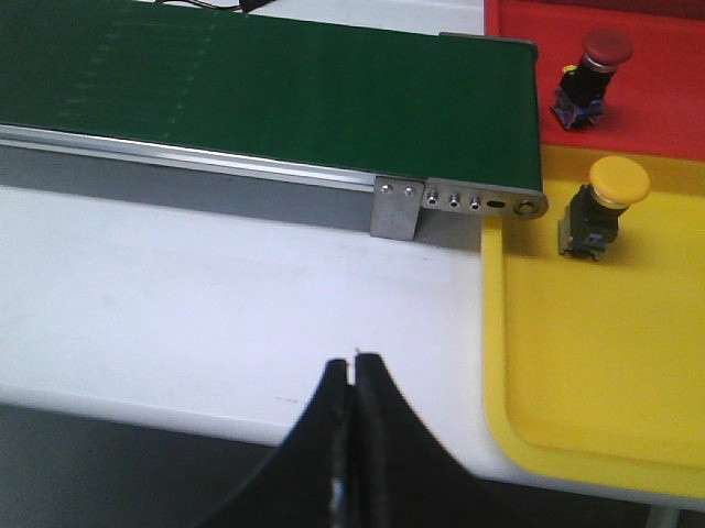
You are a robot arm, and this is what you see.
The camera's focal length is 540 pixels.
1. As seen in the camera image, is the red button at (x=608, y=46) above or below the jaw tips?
above
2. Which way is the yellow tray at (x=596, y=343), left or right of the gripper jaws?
right
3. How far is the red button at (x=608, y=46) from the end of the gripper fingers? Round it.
~41 centimetres
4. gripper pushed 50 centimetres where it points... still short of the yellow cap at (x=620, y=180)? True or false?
false
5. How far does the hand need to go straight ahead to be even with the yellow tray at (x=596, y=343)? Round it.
~22 centimetres
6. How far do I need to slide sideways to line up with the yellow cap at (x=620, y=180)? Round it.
17 centimetres to the right
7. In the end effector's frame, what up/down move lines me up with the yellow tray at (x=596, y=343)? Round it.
12 centimetres down
